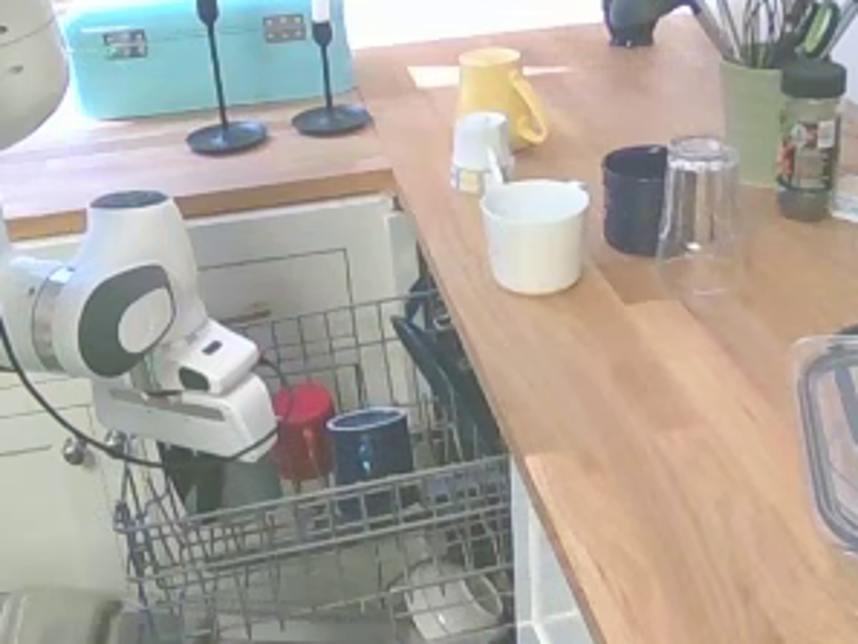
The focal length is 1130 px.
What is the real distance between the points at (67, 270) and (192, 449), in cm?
24.5
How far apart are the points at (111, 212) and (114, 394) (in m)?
0.224
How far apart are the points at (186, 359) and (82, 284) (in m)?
0.136
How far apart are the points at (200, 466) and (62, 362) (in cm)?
22.7
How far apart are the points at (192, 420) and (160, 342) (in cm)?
16.0
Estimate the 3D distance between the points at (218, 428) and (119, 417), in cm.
12.7
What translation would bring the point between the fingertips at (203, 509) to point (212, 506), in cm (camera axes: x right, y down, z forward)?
1.1, -0.5, -0.9
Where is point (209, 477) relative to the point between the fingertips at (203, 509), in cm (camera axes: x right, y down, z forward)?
1.2, -3.8, -2.6
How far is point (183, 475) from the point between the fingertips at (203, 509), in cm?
5.0
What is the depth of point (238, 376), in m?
1.038
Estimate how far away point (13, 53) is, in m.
0.783
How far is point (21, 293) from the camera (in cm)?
92.0
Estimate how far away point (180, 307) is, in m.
0.962
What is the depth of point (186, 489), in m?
1.120
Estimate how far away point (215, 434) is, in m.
1.053
